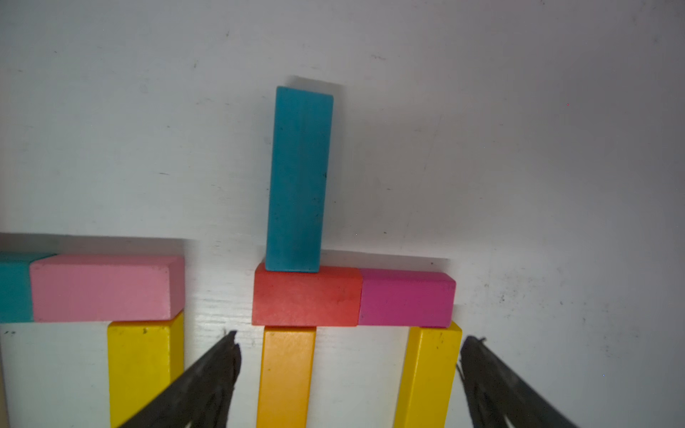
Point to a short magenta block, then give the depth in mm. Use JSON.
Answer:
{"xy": [405, 298], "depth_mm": 144}

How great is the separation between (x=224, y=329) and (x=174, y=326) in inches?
1.02

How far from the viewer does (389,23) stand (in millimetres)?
136

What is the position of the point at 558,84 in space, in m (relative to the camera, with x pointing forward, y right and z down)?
(0.159, 0.144, -0.080)

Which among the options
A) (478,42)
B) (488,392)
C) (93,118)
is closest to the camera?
(488,392)

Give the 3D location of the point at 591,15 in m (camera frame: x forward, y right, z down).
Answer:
(0.157, 0.165, -0.121)

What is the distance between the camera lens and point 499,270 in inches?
6.63

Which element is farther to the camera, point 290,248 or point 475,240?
point 475,240

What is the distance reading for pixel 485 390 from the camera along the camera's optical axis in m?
0.081

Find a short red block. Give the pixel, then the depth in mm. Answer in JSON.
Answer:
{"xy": [297, 292], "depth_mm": 133}

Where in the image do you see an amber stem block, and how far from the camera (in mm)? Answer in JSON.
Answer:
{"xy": [285, 374], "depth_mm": 138}

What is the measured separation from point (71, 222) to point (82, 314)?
4.4 cm

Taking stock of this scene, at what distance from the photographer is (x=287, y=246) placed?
129mm

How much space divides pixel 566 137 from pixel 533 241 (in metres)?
0.070

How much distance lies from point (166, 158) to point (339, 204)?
0.096 m

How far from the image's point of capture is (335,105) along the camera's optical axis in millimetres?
137

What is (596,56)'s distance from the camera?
16.1 cm

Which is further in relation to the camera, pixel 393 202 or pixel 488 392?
pixel 393 202

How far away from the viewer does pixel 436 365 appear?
15.3 cm

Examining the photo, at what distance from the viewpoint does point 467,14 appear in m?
0.143

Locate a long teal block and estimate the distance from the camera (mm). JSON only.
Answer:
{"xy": [298, 177], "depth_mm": 125}
